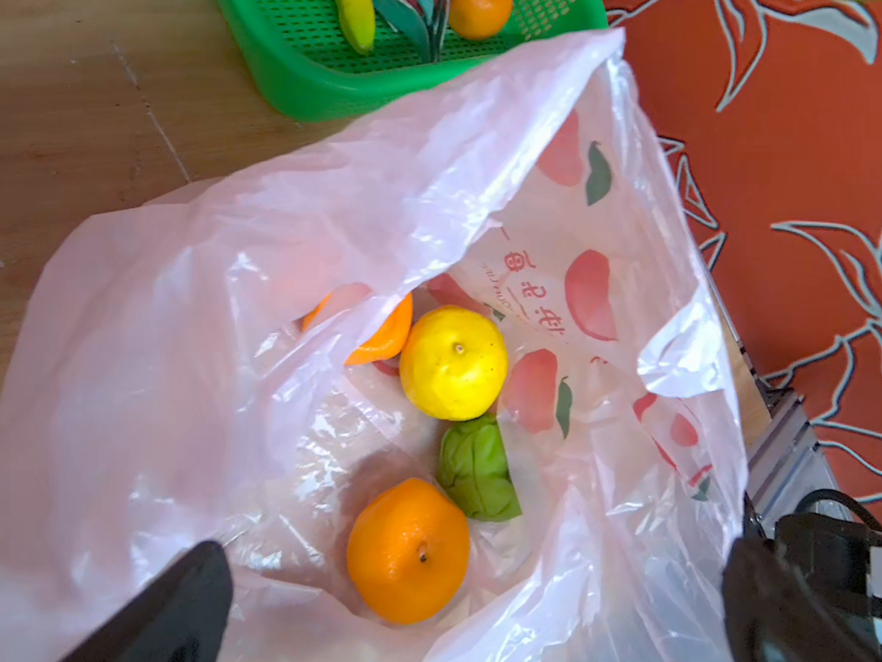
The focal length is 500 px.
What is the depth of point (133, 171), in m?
0.317
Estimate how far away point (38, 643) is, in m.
0.130
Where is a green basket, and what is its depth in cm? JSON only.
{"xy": [315, 79], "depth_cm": 30.4}
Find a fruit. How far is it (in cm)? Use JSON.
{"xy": [409, 540], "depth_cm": 29.8}
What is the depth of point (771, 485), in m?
0.606
